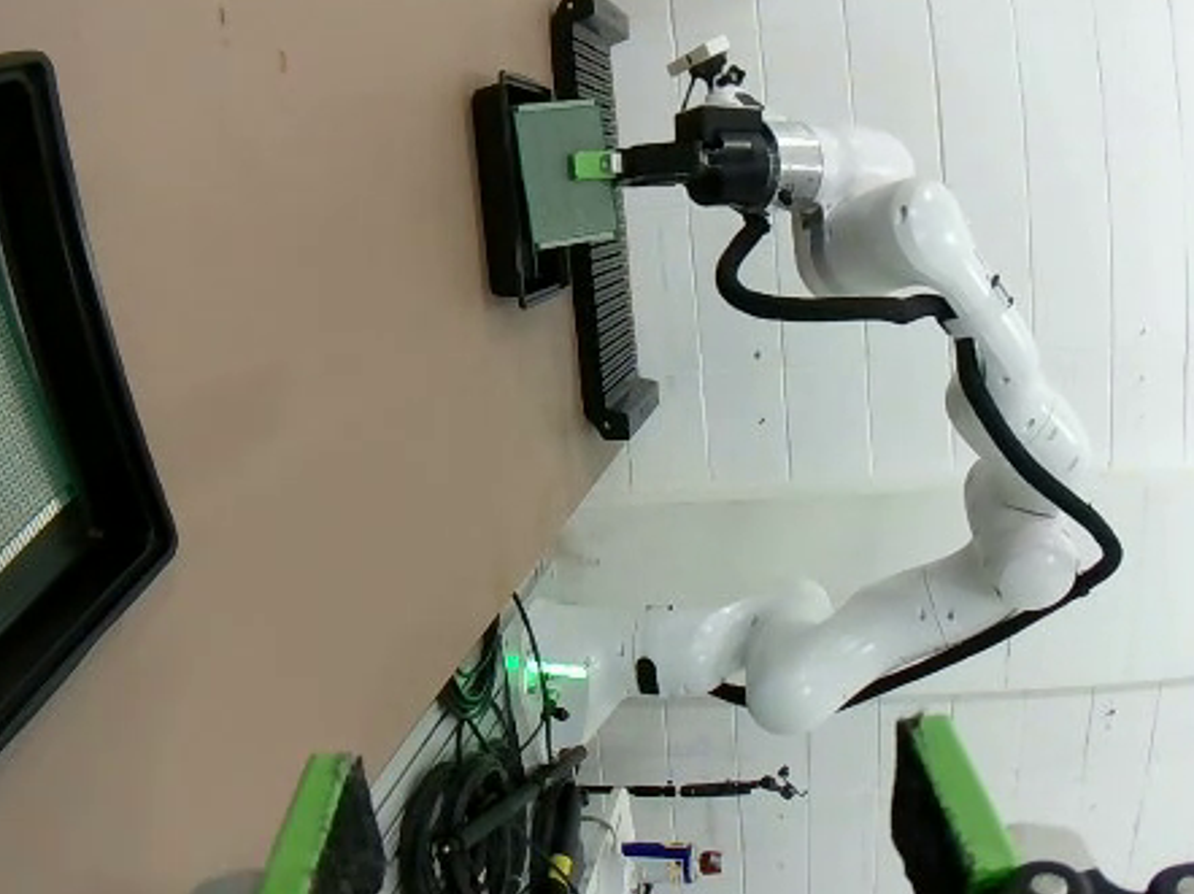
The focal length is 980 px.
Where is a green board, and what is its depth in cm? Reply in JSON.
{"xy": [571, 209], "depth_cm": 81.5}
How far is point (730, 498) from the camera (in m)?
2.300
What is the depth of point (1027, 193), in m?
2.006
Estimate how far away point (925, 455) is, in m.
2.186
